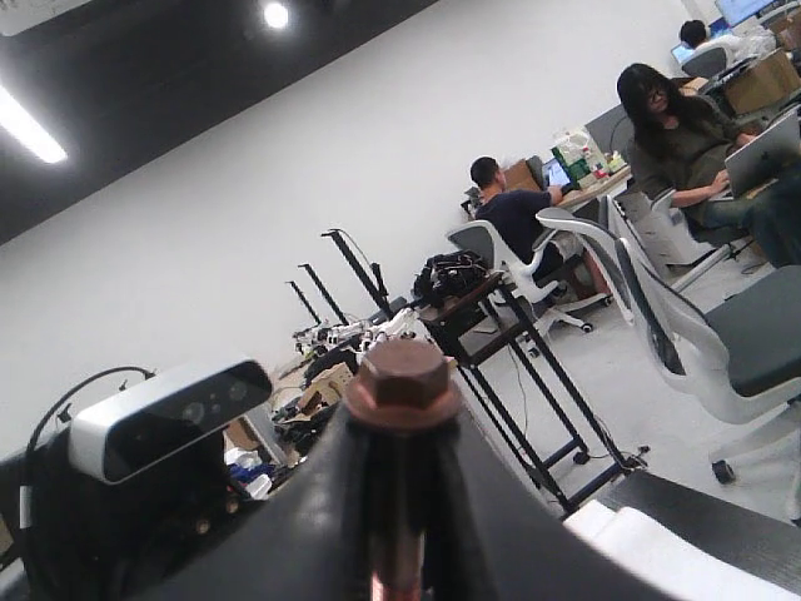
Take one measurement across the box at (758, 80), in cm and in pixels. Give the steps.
Real span ≈ 21.9 cm
Edge pixels: (750, 67), (773, 103)
Span in the image = √((773 - 750)² + (103 - 67)²) = 43 px
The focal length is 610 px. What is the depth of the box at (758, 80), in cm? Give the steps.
Distance = focal length · real span / span in the image = 610 · 21.9 / 43 = 310.7 cm
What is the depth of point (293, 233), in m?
4.91
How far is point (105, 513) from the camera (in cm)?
21.7
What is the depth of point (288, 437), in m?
2.15
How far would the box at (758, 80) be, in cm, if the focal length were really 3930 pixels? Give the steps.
Distance = focal length · real span / span in the image = 3930 · 21.9 / 43 = 2001.6 cm
